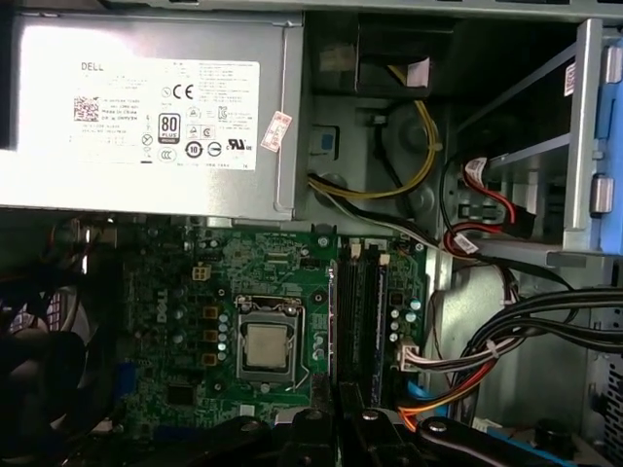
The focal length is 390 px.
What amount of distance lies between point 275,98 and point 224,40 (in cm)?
3.0

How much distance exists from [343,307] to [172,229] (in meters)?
0.144

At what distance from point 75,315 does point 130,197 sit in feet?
0.352

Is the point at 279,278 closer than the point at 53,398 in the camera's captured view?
No

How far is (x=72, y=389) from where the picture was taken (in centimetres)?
21.3

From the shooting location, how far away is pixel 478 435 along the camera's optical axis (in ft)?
0.306

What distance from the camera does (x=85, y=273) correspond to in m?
0.240

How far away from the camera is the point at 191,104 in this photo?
152mm

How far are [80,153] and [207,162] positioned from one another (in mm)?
52

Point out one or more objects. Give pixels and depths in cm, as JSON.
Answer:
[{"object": "motherboard", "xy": [176, 292], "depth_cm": 29.1}, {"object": "CPU socket", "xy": [267, 345], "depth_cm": 29.2}]

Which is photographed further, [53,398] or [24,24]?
[53,398]

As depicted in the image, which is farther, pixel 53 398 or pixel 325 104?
pixel 325 104

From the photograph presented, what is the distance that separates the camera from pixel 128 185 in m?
0.154

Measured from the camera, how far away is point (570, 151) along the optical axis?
5.82 inches

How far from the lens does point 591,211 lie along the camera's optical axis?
0.146 m

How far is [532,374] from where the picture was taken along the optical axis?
1.028ft

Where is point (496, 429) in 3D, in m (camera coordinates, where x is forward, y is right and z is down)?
(0.263, 0.129, 0.132)

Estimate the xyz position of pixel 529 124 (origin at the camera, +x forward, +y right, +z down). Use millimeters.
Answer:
(190, 109, -57)
